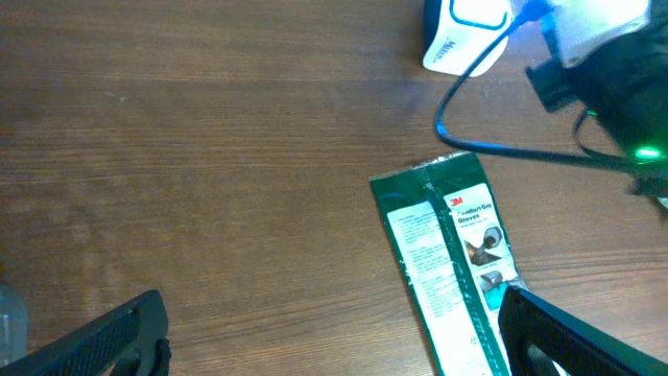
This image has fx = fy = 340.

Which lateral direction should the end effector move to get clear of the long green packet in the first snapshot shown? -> Left.
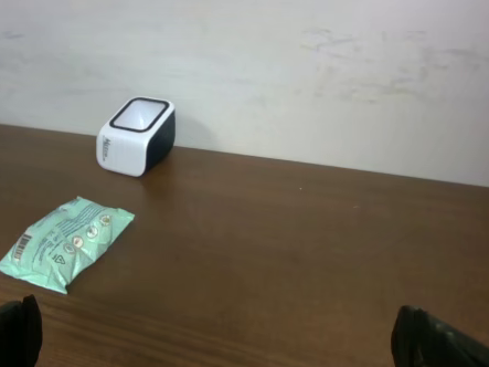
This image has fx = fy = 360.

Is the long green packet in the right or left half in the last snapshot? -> Left.
